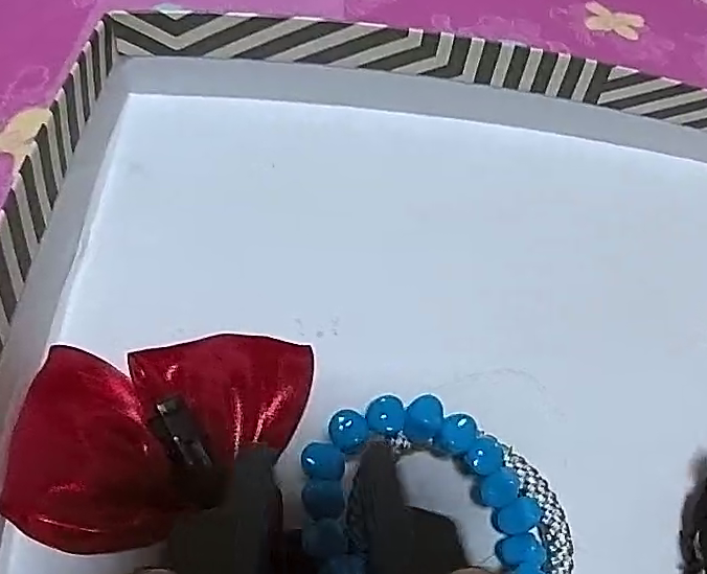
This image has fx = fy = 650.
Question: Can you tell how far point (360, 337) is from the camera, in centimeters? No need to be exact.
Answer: 18 cm

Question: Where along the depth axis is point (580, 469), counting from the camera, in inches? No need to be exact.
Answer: 6 in

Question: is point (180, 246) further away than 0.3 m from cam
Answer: no

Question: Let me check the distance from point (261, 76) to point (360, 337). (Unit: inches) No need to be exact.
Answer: 4 in

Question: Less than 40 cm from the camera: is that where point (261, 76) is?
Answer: yes

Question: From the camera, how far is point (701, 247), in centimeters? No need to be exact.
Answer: 22 cm

